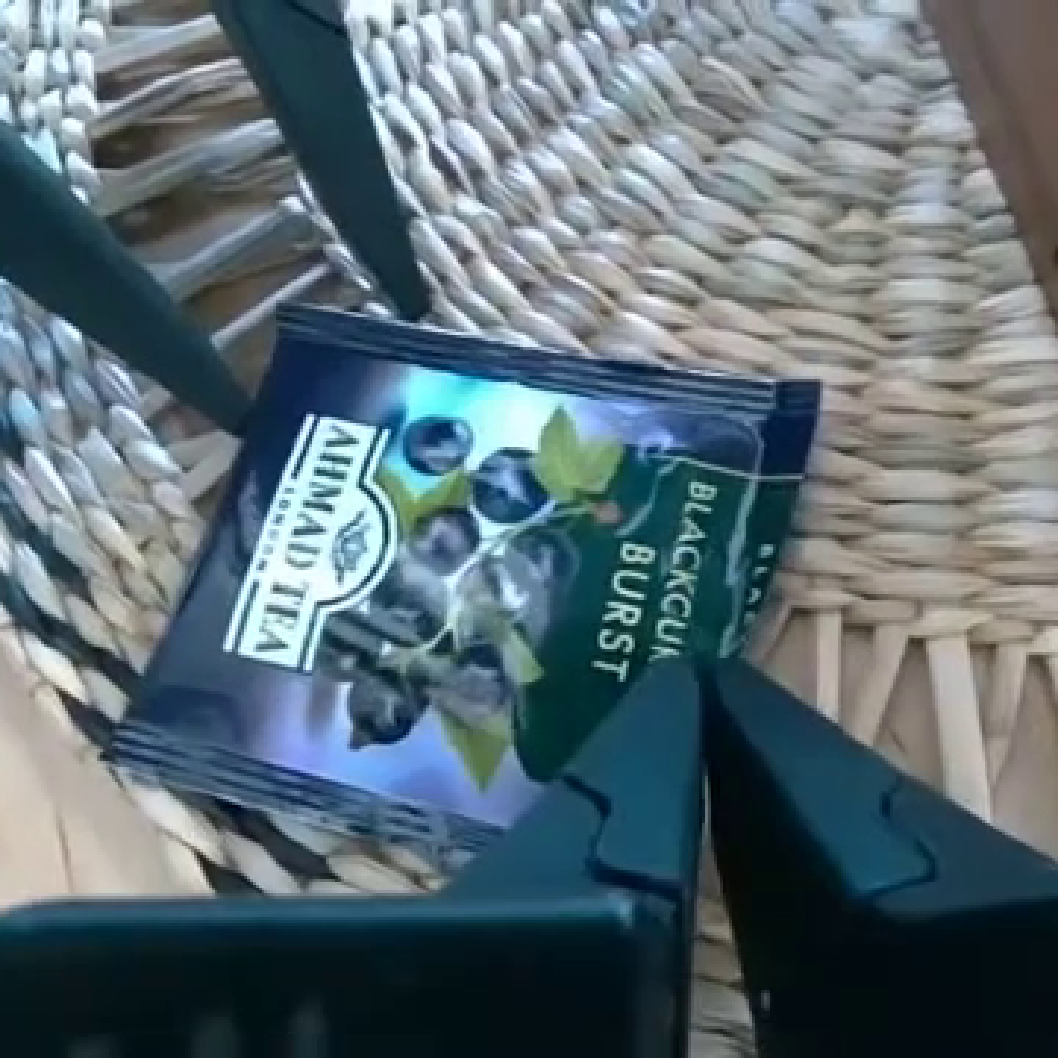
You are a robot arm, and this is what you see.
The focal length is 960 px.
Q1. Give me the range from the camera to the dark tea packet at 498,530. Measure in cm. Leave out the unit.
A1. 11.9

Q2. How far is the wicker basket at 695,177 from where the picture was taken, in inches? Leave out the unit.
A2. 5.6

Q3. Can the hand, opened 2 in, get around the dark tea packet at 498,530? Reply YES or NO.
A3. NO

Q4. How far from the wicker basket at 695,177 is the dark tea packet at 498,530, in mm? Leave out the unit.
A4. 63

